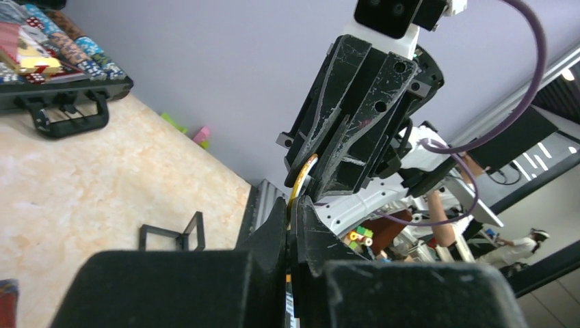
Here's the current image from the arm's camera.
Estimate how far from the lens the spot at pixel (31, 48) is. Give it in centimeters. about 46.0 centimeters
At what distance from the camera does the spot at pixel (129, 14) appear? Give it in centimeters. about 67.0 centimeters
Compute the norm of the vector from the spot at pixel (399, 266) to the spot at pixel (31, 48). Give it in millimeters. about 633 millimeters
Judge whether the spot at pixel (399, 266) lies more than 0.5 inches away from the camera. yes
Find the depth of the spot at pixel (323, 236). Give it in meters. about 0.093 meters
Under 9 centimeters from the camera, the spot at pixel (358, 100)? no
